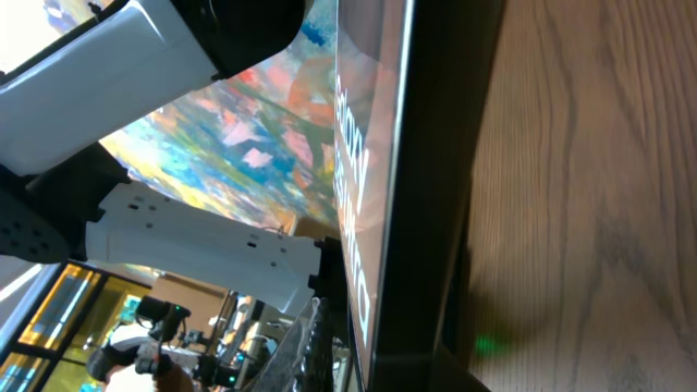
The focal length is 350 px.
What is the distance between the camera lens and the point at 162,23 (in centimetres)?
18.1

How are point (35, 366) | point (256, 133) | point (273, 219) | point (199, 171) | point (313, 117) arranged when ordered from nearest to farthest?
point (313, 117) → point (256, 133) → point (199, 171) → point (273, 219) → point (35, 366)

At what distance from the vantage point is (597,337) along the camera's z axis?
242 millimetres

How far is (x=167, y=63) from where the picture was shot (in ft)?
0.64

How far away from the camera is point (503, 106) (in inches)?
18.24

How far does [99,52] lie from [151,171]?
1707mm

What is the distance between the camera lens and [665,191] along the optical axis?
23.9 centimetres

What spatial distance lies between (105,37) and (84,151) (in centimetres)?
13.8

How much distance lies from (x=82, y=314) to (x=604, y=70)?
5.28 meters

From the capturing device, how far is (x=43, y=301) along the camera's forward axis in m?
4.02

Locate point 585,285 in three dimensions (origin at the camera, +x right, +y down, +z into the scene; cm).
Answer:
(18.1, 6.9, 26.5)

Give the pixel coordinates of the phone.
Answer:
[375,163]

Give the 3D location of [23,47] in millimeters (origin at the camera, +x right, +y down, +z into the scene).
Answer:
(-1005, -459, 1096)

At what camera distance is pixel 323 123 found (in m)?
1.07

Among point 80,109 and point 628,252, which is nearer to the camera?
point 80,109

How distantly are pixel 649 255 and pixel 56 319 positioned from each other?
5.35 metres

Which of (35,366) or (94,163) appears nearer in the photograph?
(94,163)

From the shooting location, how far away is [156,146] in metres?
1.48
